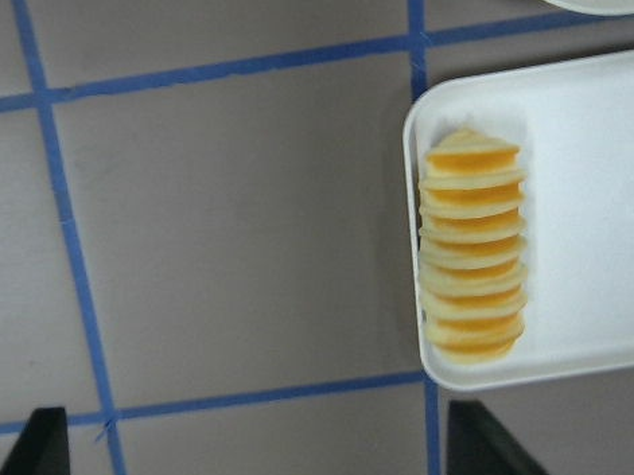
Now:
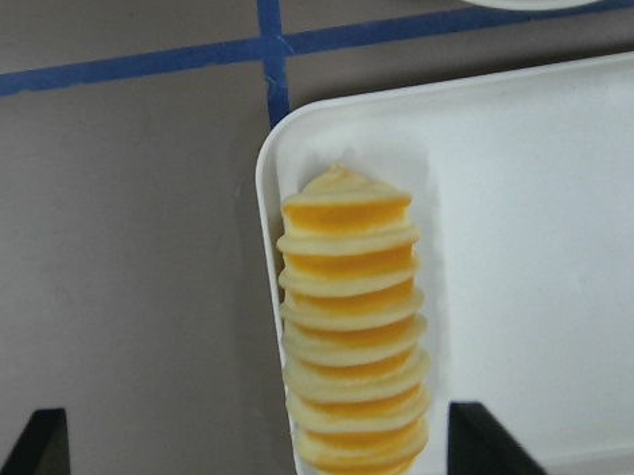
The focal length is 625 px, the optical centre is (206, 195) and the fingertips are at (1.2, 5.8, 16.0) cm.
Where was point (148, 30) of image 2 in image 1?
[327, 29]
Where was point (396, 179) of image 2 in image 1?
[504, 137]
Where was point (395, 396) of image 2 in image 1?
[505, 292]
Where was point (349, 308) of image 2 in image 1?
[476, 227]
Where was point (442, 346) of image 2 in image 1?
[532, 261]
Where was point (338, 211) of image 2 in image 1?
[470, 158]
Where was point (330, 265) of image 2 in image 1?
[463, 196]
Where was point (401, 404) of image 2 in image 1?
[509, 298]
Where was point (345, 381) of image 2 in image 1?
[470, 280]
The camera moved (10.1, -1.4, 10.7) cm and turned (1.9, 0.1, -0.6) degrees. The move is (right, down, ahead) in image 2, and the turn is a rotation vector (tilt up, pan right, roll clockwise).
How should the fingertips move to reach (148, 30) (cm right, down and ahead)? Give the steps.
In image 1: (327, 29)
Lens distortion: small
With the camera's turn undone = (327, 29) rotated by (-1.9, -0.1, 0.6) degrees = (326, 52)
Shift in x = 326 - 148 = 178 px
Pixels from centre = 326 - 206 = 120 px
Depth = (focal length × move right - pixels from centre × move ahead) / shift = (625 × 10.1 - 120 × 10.7) / 178 = (6312.5 - 1284) / 178 = 5028.5 / 178 = 28.2 cm
Right of the camera = (x - centre x) × depth / focal length = (148 - 206) × 28.2 / 625 = -2.6 cm
Down from the camera = (y - centre y) × depth / focal length = (30 - 195) × 28.2 / 625 = -7.4 cm
Offset = (right, down, depth) - fingertips = (-2.6, -7.4, 28.2) - (1.2, 5.8, 16.0) = (-3.8, -13.2, 12.2) cm
Is that point where the fingertips would close? no
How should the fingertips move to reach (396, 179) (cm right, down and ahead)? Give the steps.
In image 1: (504, 137)
Lens distortion: small
With the camera's turn undone = (504, 137) rotated by (-1.9, -0.1, 0.6) degrees = (502, 161)
Shift in x = 502 - 396 = 106 px
Pixels from centre = 502 - 206 = 296 px
Depth = (focal length × move right - pixels from centre × move ahead) / shift = (625 × 10.1 - 296 × 10.7) / 106 = (6312.5 - 3167.2) / 106 = 3145.3 / 106 = 29.7 cm
Right of the camera = (x - centre x) × depth / focal length = (396 - 206) × 29.7 / 625 = 9.0 cm
Down from the camera = (y - centre y) × depth / focal length = (179 - 195) × 29.7 / 625 = -0.8 cm
Offset = (right, down, depth) - fingertips = (9.0, -0.8, 29.7) - (1.2, 5.8, 16.0) = (7.8, -6.6, 13.7) cm
Is that point where the fingertips would close? no
